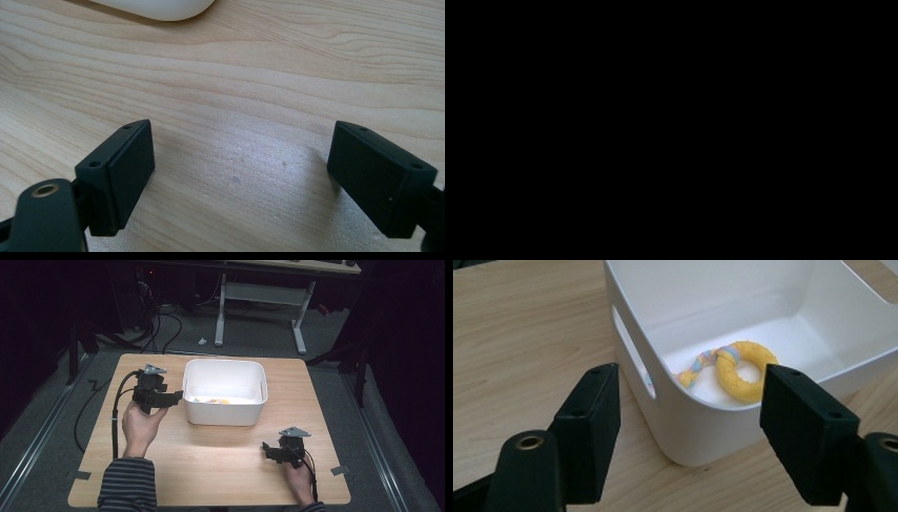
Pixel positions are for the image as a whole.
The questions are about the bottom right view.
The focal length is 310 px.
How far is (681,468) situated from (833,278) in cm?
26.4

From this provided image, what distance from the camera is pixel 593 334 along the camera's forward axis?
34.9cm

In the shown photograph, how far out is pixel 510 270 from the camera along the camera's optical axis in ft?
1.25

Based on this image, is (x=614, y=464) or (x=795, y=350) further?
(x=795, y=350)

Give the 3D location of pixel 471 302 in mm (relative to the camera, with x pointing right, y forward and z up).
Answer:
(-242, 350, 99)

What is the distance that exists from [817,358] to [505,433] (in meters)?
0.35

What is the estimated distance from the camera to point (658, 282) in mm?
304

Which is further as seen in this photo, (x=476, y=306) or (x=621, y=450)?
(x=476, y=306)

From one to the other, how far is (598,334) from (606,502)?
0.18 m

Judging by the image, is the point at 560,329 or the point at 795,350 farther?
the point at 795,350

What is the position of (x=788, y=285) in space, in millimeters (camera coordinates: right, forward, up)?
(141, 388, 127)

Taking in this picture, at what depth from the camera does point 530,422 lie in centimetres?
29.0

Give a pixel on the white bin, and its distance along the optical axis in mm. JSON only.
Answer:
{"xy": [816, 290], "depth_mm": 367}

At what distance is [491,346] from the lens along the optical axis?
325 millimetres

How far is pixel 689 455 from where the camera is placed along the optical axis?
0.25 m

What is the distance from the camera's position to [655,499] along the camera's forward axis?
27.4cm

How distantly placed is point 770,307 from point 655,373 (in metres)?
0.27

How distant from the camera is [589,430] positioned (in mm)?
72
